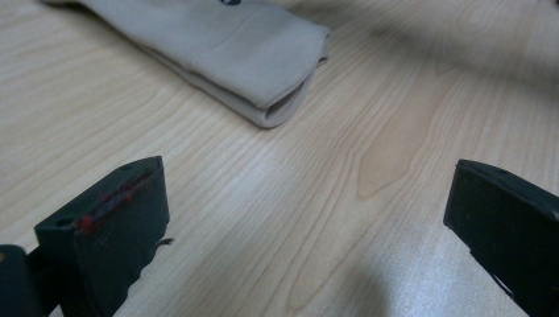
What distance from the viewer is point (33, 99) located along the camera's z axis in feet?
0.53

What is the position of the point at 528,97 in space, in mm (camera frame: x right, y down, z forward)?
(169, -42, 193)

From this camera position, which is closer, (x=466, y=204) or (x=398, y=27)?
(x=466, y=204)

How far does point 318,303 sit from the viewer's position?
0.343ft

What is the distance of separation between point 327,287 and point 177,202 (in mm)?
72

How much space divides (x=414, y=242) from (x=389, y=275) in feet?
0.07

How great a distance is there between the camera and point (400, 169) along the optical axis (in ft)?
0.48

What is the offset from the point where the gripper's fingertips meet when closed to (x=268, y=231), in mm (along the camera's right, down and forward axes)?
(-14, 23, 7)

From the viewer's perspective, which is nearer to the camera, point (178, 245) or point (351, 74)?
point (178, 245)

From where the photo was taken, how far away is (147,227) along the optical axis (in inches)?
2.92

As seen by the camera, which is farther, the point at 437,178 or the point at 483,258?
the point at 437,178

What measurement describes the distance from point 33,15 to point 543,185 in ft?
1.16

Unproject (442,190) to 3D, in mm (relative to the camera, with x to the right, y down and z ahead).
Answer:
(80, 16, 140)

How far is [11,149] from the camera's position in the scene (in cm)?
13.8

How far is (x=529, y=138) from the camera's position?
0.550 ft

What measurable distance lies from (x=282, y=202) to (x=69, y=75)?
6.16 inches

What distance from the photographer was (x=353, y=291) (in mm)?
108

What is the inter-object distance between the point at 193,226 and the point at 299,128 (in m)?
0.08

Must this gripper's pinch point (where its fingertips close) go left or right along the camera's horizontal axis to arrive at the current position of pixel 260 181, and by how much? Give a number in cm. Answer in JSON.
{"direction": "left", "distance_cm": 1.9}

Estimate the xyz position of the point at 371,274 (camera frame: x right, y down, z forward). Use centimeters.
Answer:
(3.6, 4.5, 11.2)

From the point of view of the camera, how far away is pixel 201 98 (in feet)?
0.56

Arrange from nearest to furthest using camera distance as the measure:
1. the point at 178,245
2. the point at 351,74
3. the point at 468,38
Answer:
the point at 178,245 → the point at 351,74 → the point at 468,38

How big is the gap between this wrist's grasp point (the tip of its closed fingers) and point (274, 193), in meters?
0.02

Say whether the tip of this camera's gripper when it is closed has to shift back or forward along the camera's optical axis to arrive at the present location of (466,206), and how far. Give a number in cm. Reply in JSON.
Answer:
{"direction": "back", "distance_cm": 3.2}

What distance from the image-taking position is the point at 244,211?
126 millimetres

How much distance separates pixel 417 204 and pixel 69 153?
0.17 meters

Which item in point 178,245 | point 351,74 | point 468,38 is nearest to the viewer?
point 178,245
